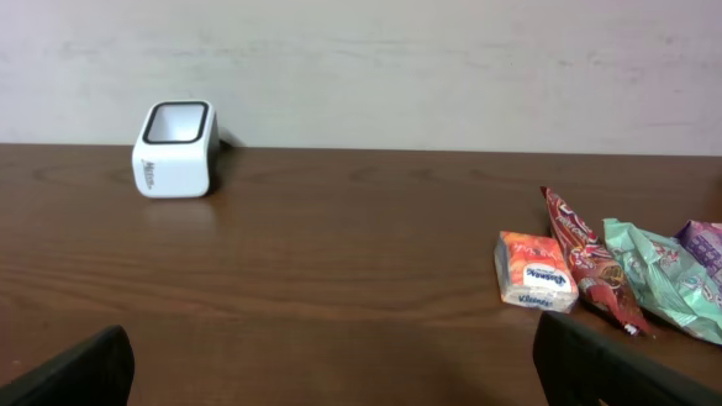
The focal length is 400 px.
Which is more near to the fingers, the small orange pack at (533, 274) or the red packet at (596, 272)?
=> The small orange pack.
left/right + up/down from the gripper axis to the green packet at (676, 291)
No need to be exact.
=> Right by 26 cm and down by 10 cm.
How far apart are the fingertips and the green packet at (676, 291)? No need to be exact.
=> Around 32 cm.
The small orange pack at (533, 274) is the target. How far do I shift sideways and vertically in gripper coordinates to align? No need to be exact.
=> Right by 17 cm and down by 11 cm.
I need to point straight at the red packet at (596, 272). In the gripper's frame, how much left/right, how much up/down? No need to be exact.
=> Right by 23 cm and down by 12 cm.
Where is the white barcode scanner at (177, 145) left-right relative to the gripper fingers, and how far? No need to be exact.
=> Left by 17 cm.
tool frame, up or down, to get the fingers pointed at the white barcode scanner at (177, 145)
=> Down.
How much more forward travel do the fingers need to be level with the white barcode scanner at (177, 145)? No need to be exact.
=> Around 38 cm.
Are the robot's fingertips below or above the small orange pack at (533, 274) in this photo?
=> Below.
